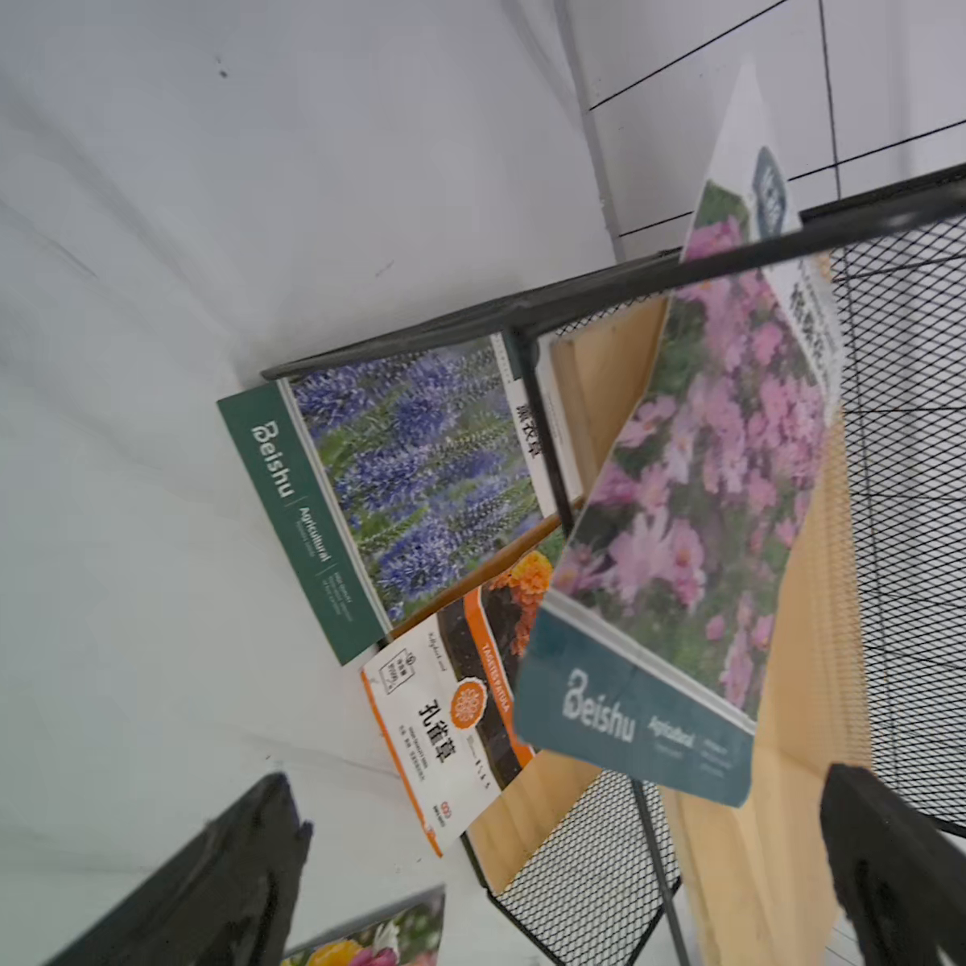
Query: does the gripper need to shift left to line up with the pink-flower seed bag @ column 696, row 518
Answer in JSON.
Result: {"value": false}
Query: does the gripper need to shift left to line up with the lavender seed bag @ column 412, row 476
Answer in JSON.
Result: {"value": true}
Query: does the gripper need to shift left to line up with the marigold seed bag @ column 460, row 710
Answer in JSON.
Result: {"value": true}
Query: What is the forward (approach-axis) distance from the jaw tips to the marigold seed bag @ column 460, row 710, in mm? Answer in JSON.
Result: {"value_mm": 148}
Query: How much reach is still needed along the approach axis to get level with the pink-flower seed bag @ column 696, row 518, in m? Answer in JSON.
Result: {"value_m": 0.057}
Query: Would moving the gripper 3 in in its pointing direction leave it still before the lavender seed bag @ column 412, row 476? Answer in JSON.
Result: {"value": true}
